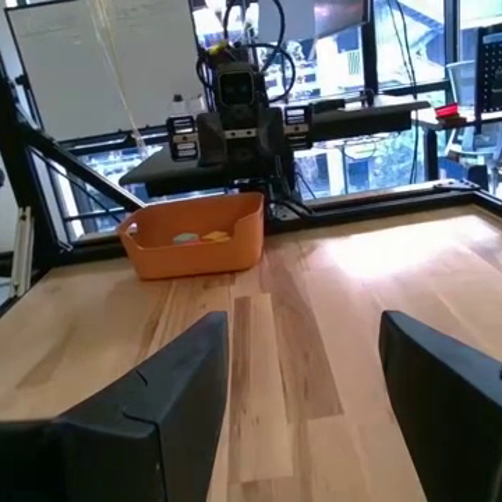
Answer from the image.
Grasp planning: width of the orange tray seen at <223, 214>? I need it in cm.
Answer:
19.3 centimeters
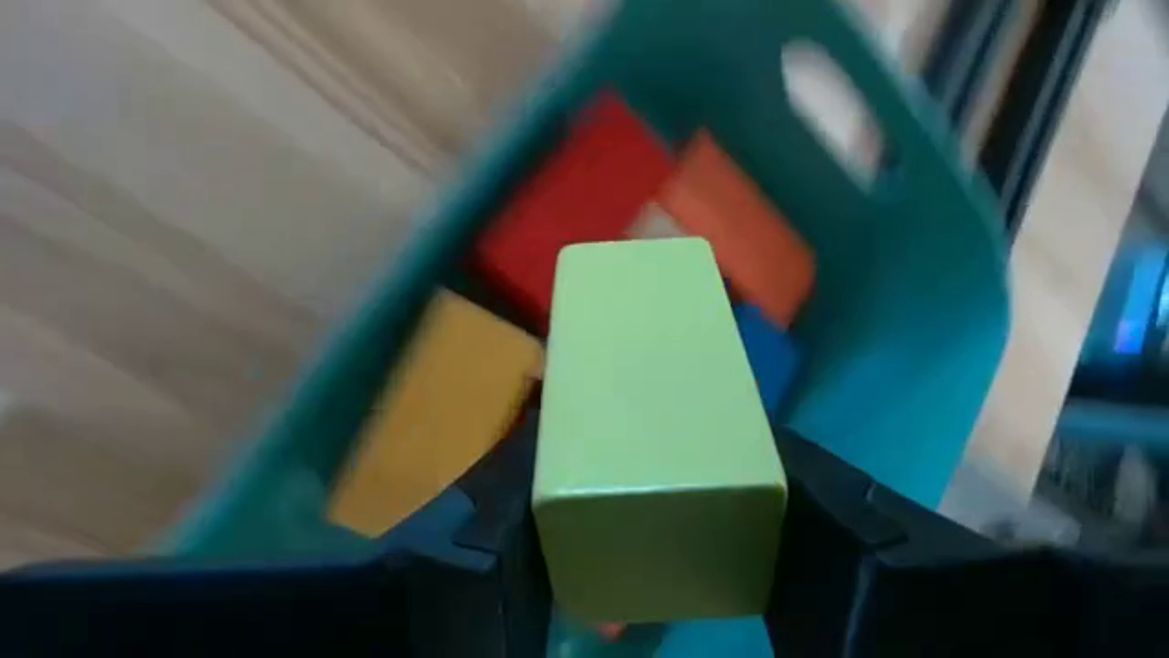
Grasp planning: width of the light green block seen at <660, 494>? I need it in cm.
Answer:
2.9 centimeters
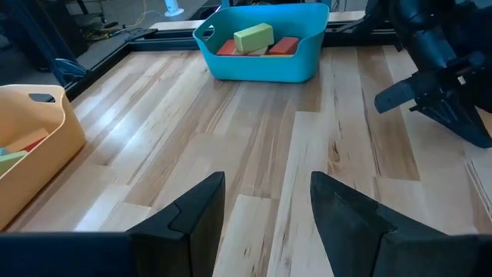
Grasp planning: width of the light green bar block seen at <254, 38>? I need it in cm.
Answer:
3.8 centimeters
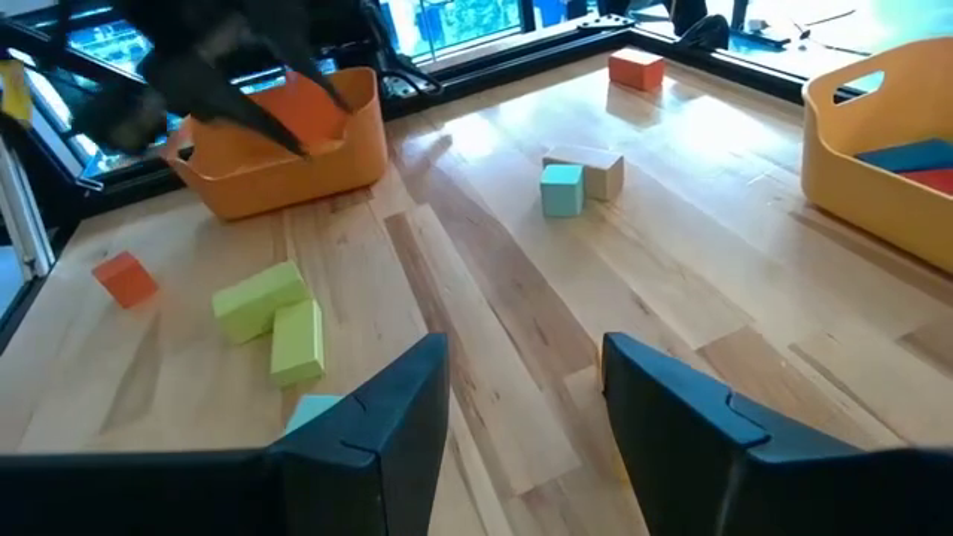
Grasp planning: width of the teal block seen at <560, 185>? I need it in cm.
Answer:
3.3 centimeters
